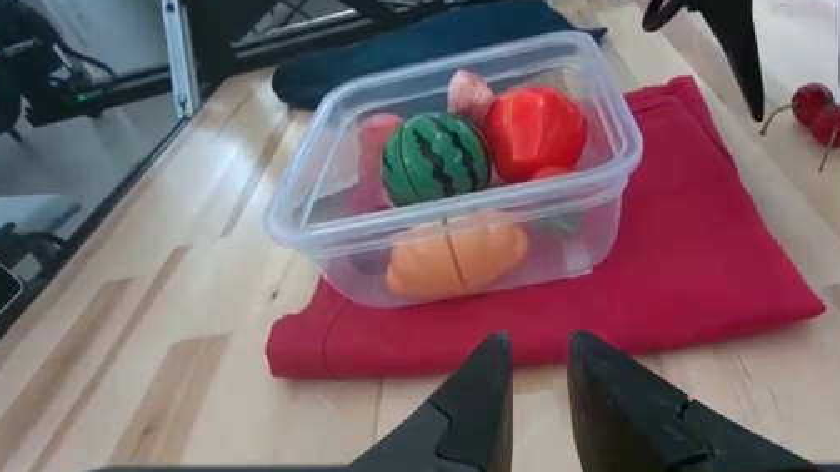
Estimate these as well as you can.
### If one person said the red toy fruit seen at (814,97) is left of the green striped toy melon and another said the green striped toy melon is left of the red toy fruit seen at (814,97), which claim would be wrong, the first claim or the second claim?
The first claim.

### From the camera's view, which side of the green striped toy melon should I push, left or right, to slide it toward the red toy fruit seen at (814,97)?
Left.

